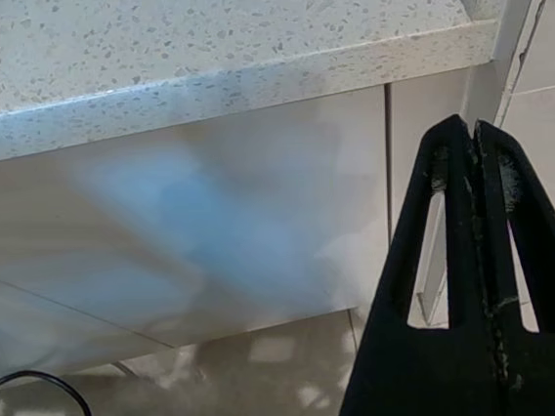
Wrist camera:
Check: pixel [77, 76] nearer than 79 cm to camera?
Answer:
Yep
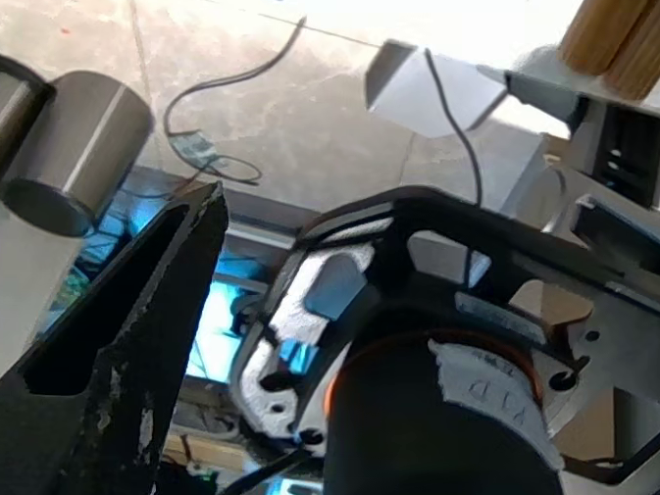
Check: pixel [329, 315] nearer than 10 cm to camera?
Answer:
Nope
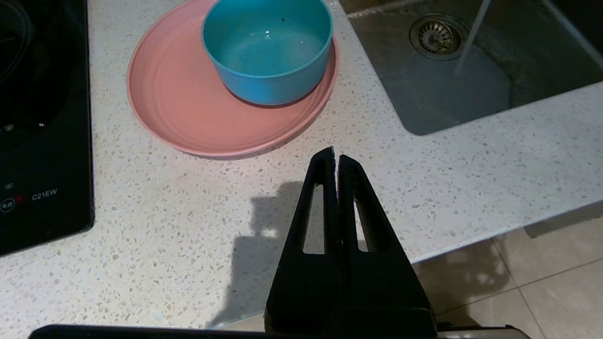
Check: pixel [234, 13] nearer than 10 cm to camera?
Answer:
Nope
